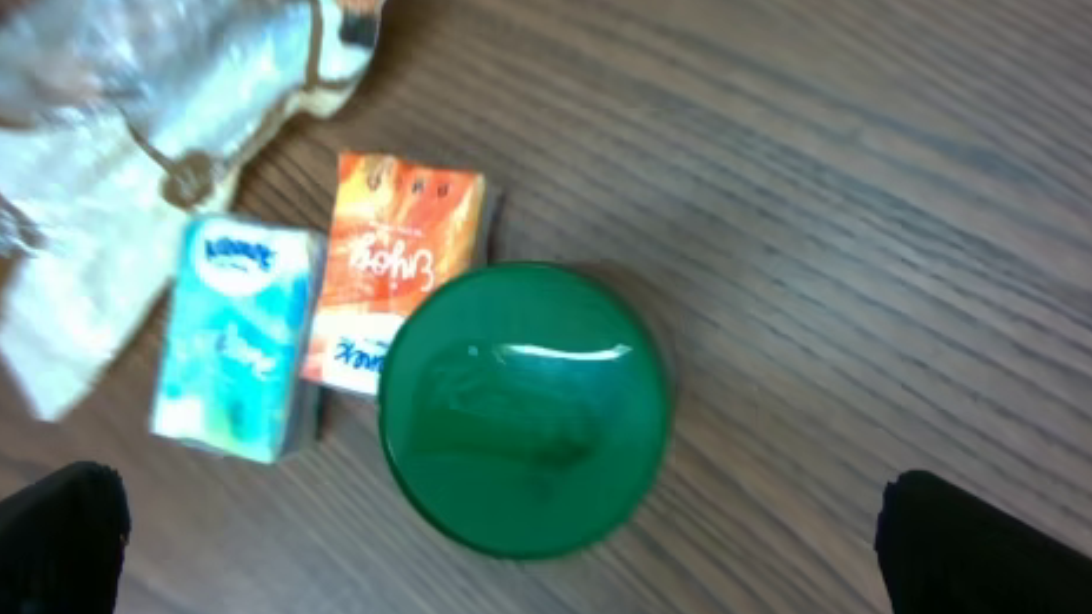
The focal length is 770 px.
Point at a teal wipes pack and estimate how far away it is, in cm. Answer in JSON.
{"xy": [234, 405], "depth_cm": 24.3}
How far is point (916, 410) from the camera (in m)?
0.226
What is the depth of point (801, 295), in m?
0.236
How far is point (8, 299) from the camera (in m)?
0.281
